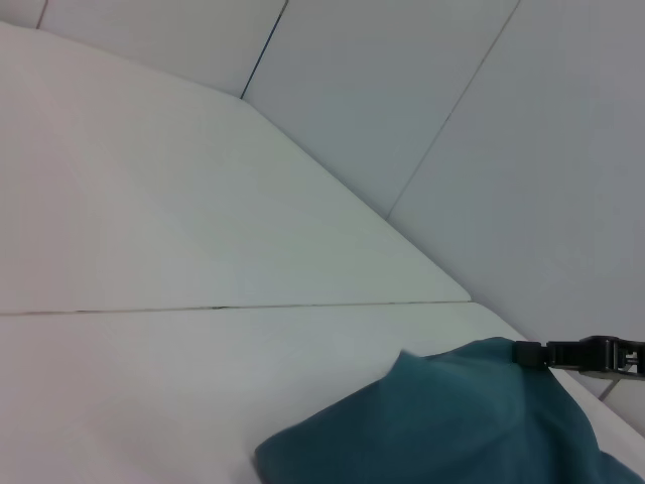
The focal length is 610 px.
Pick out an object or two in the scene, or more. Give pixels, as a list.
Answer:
- shirt (454, 424)

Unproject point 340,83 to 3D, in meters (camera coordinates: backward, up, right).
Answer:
(-1.021, 0.271, 0.040)

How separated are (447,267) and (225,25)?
544mm

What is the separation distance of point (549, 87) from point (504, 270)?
248 millimetres

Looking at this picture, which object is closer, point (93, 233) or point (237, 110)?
point (93, 233)

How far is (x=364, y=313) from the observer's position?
0.601 meters

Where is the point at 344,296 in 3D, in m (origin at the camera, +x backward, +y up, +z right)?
(-0.609, -0.050, 0.028)

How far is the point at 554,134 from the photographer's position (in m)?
0.802

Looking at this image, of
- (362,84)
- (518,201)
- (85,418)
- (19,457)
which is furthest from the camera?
(362,84)

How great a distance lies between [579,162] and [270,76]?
56.7 cm

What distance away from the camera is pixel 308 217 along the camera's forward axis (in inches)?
30.15

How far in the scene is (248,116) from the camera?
1052mm

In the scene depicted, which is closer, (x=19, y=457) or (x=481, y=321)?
(x=19, y=457)

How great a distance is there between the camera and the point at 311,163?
1.008m

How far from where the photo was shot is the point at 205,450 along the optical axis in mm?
332

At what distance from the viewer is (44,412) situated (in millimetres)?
298

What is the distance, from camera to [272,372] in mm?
429

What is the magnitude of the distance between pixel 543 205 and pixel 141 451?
647mm
